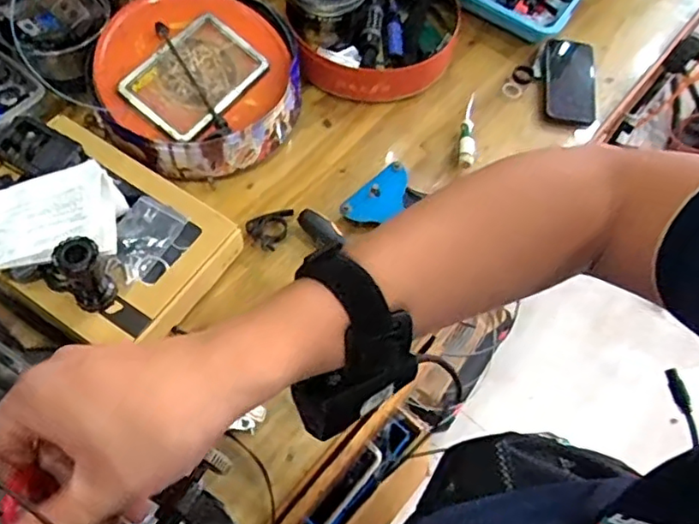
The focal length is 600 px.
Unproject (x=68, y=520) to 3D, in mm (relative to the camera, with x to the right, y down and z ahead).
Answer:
(-117, 108, 246)

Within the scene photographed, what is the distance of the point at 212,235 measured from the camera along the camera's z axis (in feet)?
2.493

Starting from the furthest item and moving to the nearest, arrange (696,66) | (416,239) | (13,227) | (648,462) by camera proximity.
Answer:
(696,66), (648,462), (13,227), (416,239)

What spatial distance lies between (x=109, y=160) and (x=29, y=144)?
0.099 meters

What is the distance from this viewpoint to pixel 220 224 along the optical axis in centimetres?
76.4

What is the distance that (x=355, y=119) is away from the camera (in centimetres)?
96.0

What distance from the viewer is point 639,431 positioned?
5.253 feet

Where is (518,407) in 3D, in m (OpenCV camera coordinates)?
(0.452, 0.391, 1.629)

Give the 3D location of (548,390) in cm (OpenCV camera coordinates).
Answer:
(52.6, 33.9, 161.5)

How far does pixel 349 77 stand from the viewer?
3.021 feet

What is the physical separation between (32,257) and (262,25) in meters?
0.484

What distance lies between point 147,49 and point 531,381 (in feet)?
4.068

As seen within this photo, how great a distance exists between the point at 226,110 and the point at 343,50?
0.259 meters

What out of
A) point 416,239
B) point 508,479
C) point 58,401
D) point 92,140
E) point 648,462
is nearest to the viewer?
point 58,401

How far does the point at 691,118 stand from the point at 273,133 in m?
2.043

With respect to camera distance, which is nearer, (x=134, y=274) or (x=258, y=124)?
(x=134, y=274)

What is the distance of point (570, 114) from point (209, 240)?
2.052ft

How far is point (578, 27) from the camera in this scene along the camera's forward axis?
1.315 meters

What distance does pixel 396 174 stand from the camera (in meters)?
0.879

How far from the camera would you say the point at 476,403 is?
5.321ft

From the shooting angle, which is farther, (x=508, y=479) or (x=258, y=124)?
(x=258, y=124)

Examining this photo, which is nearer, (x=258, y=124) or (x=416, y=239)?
(x=416, y=239)

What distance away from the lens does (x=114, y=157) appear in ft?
2.614
